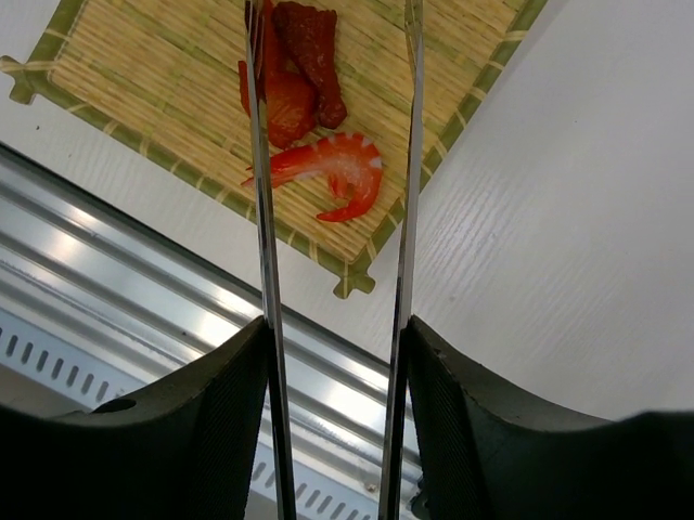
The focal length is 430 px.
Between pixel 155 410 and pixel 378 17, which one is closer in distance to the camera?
pixel 155 410

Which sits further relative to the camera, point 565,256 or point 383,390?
point 383,390

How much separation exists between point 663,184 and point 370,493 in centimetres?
27.1

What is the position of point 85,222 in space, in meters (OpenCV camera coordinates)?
(-0.162, -0.025, 0.261)

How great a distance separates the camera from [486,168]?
23.9 cm

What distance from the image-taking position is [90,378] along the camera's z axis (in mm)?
287

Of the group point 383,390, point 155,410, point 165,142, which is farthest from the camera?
point 383,390

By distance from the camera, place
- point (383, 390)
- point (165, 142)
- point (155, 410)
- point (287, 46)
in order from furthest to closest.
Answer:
point (383, 390)
point (165, 142)
point (287, 46)
point (155, 410)

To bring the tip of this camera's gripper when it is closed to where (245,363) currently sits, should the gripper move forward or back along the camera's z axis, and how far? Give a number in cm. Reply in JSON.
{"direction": "back", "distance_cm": 4.6}

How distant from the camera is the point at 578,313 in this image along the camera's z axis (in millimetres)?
259

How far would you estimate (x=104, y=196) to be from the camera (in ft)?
0.841

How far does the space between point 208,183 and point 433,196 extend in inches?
5.05

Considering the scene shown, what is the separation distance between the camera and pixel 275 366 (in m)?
0.146

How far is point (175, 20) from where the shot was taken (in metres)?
0.222

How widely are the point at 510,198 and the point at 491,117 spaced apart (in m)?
0.047

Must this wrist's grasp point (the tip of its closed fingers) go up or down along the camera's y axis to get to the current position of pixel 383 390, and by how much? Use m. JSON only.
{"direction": "down", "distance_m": 0.064}

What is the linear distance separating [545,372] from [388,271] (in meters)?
0.122

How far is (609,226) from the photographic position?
0.244 meters

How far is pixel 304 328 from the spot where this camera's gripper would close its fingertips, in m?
0.128

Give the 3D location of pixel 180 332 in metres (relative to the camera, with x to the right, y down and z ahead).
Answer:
(-0.109, 0.045, 0.276)

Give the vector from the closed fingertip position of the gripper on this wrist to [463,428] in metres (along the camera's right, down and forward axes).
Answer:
(0.024, 0.009, -0.075)

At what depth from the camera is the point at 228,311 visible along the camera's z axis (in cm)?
27.2

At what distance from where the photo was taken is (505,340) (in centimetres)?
26.6

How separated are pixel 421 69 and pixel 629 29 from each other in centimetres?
10.9

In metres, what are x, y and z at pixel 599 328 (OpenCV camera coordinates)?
(0.157, 0.040, 0.261)

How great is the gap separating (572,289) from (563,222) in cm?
4.2

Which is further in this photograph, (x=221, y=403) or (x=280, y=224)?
(x=280, y=224)
